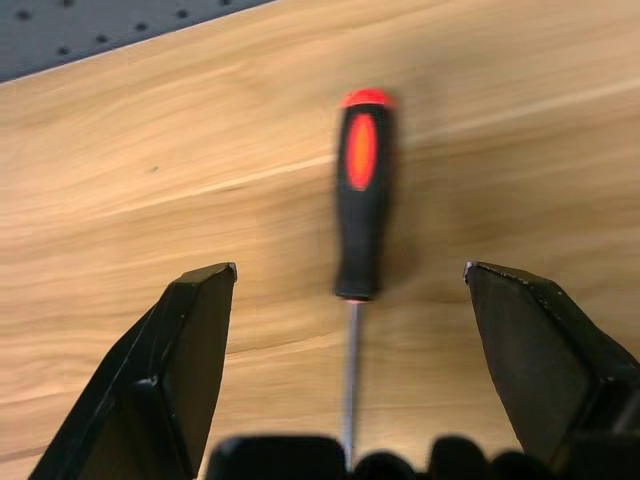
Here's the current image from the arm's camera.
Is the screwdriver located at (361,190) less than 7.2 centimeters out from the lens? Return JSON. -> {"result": false}
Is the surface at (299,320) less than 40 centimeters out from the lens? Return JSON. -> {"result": true}
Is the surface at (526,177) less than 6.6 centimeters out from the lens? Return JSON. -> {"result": false}
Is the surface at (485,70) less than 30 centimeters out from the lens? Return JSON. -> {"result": true}
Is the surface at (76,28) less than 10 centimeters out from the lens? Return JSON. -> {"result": false}
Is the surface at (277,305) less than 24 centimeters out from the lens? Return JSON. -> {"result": true}
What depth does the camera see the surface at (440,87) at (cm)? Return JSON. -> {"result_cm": 18.2}
